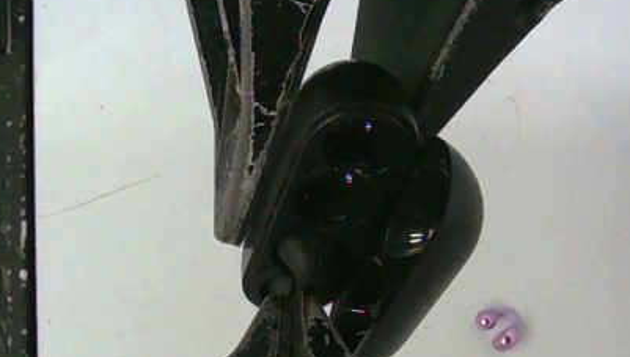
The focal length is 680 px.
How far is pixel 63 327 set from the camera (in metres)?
0.385

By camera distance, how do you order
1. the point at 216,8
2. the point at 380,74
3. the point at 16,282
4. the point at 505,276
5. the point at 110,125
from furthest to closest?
the point at 505,276, the point at 110,125, the point at 16,282, the point at 216,8, the point at 380,74

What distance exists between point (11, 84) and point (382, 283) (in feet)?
1.107

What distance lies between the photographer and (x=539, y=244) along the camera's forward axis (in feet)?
1.465

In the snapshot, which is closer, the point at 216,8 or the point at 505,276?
the point at 216,8

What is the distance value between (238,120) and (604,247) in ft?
1.229

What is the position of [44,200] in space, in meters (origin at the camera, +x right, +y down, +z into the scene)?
(-0.161, 0.013, 0.396)

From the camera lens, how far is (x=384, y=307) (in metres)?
0.138

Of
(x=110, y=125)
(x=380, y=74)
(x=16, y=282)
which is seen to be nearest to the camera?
(x=380, y=74)

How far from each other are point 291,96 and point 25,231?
1.006ft

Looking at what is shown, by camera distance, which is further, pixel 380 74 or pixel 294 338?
pixel 380 74

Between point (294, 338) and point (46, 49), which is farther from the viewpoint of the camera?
point (46, 49)

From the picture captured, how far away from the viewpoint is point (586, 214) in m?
0.456

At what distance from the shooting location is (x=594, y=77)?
1.555 ft

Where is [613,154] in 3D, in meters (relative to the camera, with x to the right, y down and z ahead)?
(0.202, -0.015, 0.467)

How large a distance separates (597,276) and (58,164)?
352mm

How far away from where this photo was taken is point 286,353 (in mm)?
104

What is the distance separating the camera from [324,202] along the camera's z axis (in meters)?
0.139

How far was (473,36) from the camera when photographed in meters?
0.133

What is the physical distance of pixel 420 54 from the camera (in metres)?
0.142

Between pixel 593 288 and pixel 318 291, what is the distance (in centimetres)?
35.7

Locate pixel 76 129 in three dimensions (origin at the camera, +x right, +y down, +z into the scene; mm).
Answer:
(-144, -29, 407)

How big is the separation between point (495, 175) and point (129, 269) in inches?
9.50
